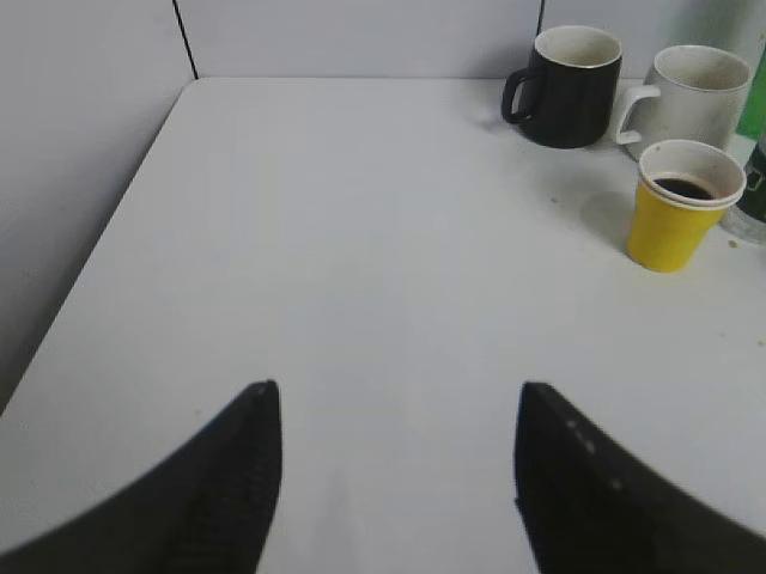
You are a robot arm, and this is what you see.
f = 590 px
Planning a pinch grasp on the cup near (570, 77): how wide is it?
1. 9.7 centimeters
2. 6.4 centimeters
1
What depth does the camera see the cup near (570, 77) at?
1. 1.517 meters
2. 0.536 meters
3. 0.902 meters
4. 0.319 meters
2
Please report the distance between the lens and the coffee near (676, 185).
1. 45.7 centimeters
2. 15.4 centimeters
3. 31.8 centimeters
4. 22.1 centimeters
1
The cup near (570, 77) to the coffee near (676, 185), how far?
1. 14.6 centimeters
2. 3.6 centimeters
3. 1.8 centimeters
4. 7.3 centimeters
1
